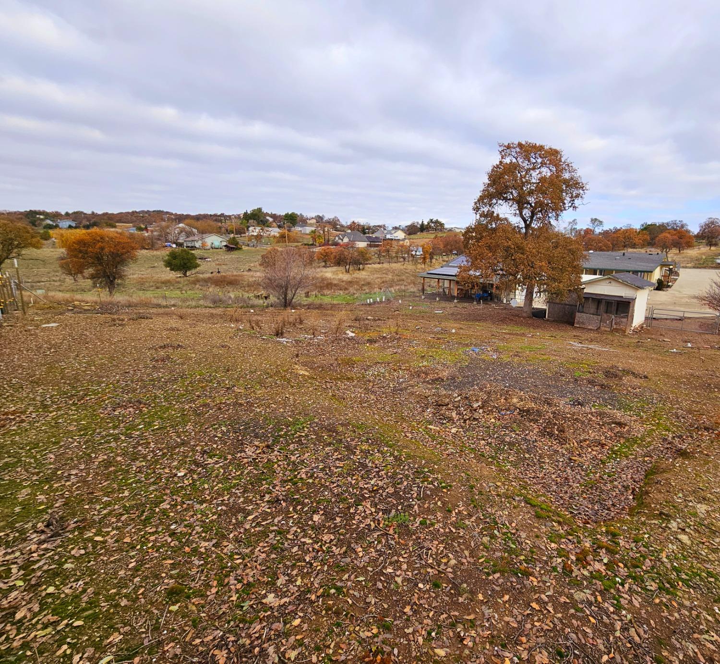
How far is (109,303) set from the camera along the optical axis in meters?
24.4

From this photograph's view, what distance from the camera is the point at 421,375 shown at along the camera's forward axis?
13227 millimetres

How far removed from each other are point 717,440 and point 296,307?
24.9 meters

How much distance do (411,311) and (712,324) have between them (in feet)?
71.8

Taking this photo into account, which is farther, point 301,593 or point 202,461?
point 202,461

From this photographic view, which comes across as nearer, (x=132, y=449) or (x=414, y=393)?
(x=132, y=449)

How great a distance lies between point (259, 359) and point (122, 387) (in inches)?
185

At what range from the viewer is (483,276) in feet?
82.7

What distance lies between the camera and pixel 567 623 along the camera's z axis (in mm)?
4242

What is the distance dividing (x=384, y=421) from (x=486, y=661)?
598 centimetres

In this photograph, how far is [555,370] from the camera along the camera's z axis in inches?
558

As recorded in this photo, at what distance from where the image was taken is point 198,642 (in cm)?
380

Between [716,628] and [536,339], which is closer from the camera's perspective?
[716,628]

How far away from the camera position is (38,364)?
1141 centimetres

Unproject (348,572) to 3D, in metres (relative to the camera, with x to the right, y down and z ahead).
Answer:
(-0.16, 3.34, 4.82)

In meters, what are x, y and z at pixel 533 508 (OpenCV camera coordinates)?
(3.19, 3.23, 6.37)

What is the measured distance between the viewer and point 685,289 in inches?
1698

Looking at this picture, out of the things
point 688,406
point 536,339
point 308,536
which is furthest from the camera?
point 536,339

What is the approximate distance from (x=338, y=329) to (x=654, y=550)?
51.0 ft

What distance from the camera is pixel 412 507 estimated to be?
6.16m

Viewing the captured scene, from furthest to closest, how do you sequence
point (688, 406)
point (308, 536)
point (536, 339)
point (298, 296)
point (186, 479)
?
point (298, 296) → point (536, 339) → point (688, 406) → point (186, 479) → point (308, 536)

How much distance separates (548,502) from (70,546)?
7920 mm

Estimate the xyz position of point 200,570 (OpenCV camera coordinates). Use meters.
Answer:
(-2.15, 3.22, 4.70)
